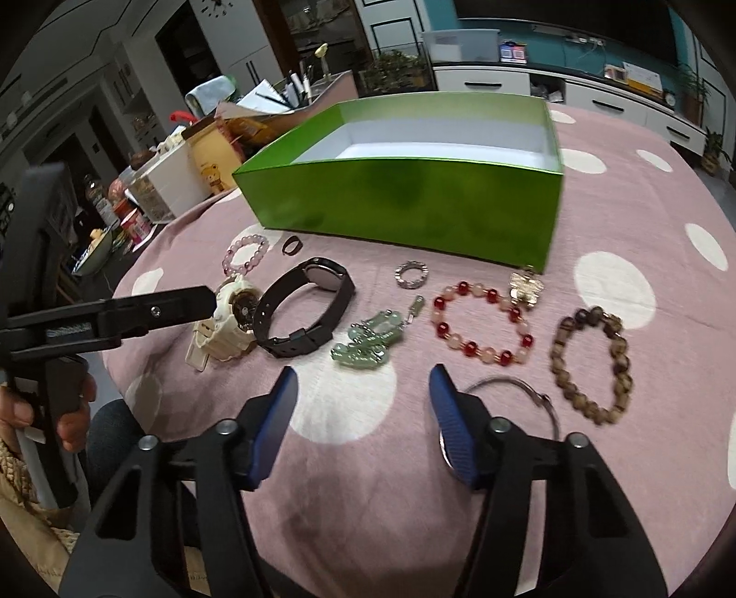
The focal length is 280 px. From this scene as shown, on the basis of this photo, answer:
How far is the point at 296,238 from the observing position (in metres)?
0.252

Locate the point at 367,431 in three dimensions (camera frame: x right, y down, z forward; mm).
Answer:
(2, 68, 133)

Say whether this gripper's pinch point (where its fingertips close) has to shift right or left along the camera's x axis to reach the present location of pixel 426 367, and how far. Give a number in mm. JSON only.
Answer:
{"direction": "right", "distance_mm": 32}

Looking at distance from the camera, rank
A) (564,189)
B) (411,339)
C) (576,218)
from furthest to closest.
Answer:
(564,189) → (576,218) → (411,339)

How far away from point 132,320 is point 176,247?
0.315 metres

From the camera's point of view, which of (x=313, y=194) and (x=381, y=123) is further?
(x=381, y=123)

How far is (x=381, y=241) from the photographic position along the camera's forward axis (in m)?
0.219

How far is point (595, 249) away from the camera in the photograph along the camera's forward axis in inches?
6.23

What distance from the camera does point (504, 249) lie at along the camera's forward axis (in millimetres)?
163

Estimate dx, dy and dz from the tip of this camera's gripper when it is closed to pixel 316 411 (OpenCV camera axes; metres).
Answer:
(-0.028, 0.026, 0.018)

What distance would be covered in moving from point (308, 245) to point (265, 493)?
19.6cm

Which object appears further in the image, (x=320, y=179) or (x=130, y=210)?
(x=130, y=210)

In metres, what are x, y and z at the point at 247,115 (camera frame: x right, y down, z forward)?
(-0.213, -0.333, 0.405)

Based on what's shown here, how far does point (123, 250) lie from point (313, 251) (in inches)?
21.91

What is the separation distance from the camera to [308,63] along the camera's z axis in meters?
0.444

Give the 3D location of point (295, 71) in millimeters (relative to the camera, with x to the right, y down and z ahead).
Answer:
(-648, -2146, 1979)

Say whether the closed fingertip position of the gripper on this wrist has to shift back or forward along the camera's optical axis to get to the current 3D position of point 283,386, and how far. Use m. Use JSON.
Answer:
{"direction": "back", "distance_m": 0.026}

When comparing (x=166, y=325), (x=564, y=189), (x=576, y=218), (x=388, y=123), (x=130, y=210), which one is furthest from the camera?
(x=130, y=210)

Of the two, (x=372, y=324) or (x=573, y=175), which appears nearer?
(x=372, y=324)

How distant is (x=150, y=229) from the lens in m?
0.455

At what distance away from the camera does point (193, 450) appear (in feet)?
0.215

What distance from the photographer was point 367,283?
0.197m

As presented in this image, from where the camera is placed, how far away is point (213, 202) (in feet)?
1.290

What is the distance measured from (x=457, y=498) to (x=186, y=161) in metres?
0.554

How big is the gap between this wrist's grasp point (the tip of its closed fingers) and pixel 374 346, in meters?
0.029

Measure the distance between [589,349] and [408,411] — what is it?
0.110 metres

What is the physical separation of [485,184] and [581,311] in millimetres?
92
